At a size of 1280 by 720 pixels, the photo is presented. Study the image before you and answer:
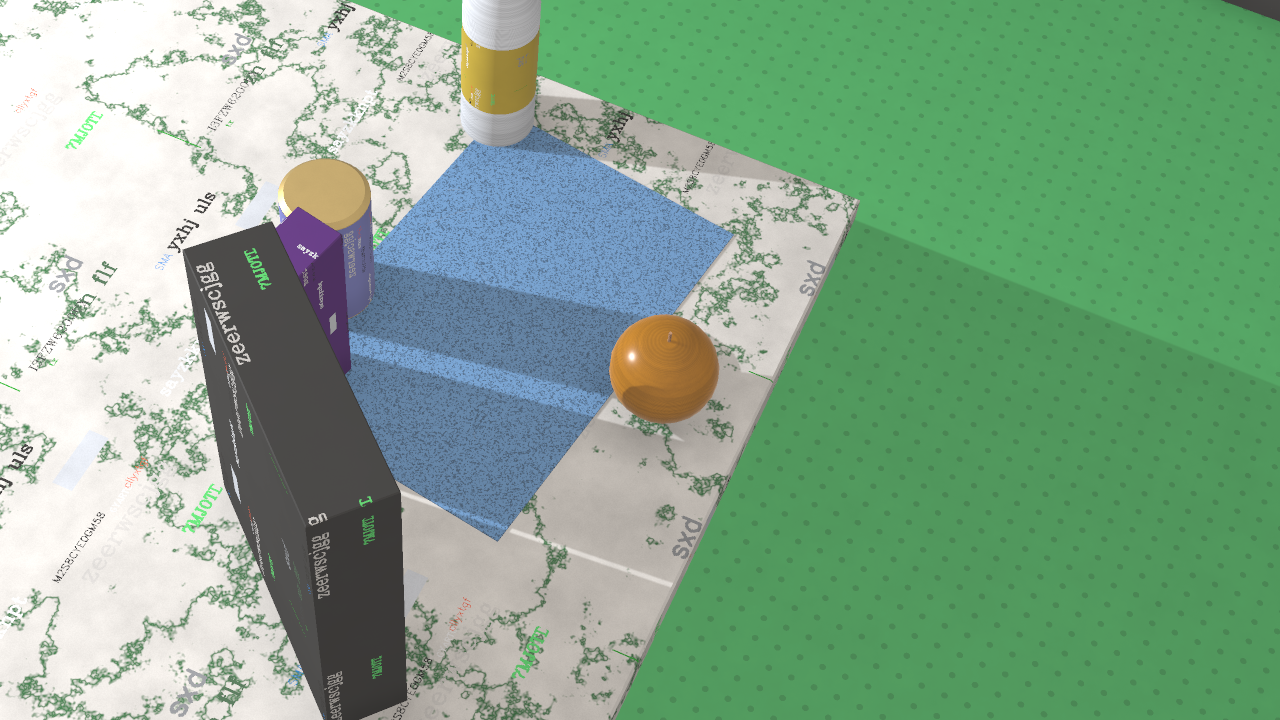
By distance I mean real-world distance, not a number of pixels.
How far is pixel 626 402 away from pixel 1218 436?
4.549ft

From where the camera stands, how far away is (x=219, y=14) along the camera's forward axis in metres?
1.68

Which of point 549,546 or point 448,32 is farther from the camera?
point 448,32

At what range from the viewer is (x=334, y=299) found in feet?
4.60

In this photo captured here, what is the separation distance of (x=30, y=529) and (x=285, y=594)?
22.3 centimetres

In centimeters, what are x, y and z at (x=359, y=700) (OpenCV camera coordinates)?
(-18.5, 22.4, 131.8)

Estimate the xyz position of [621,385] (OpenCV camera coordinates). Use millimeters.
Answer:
(-13, 18, 1452)

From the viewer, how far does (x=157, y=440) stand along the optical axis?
1449 mm

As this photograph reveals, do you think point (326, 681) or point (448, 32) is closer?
point (326, 681)

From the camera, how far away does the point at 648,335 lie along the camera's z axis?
144.6 cm

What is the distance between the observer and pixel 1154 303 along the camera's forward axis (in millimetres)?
2723

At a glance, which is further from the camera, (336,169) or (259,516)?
(336,169)

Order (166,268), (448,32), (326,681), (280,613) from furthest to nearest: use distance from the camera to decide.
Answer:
(448,32) → (166,268) → (280,613) → (326,681)

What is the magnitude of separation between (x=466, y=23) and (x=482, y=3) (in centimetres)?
3.1

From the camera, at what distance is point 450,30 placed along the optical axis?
113.63 inches

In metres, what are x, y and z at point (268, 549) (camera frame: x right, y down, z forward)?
(-0.242, 0.123, 1.304)

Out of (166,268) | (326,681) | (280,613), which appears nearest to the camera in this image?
(326,681)

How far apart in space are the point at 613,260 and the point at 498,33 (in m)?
0.20

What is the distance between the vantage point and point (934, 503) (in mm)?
2520

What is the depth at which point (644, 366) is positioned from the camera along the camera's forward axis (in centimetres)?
143.7

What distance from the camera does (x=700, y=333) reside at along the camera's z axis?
145.9 centimetres

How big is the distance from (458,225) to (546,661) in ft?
1.24

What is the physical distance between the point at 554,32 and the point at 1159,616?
3.879 feet
